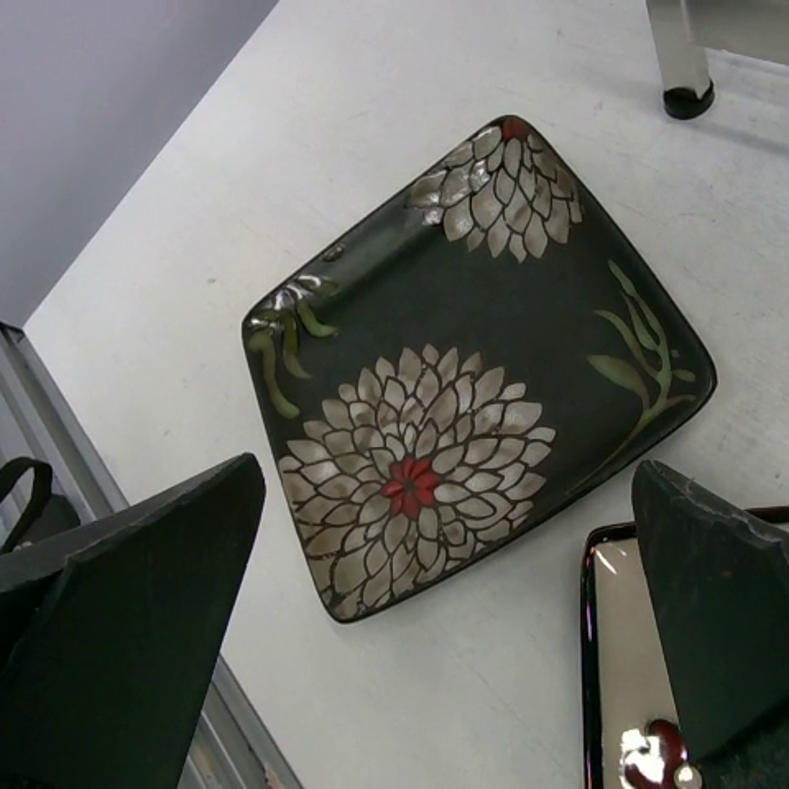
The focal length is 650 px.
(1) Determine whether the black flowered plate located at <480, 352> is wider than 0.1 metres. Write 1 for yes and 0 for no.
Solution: 1
